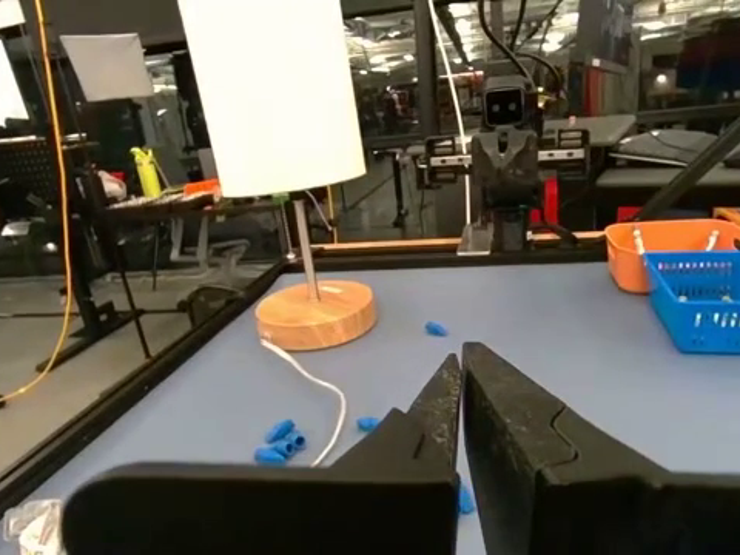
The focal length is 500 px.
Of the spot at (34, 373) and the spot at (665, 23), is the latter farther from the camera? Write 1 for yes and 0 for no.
1
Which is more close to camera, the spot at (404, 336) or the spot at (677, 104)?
the spot at (404, 336)
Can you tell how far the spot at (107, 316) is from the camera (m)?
2.96 meters
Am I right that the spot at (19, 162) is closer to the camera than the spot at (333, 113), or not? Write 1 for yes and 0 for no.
0
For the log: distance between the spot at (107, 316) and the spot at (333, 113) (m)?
2.92 meters
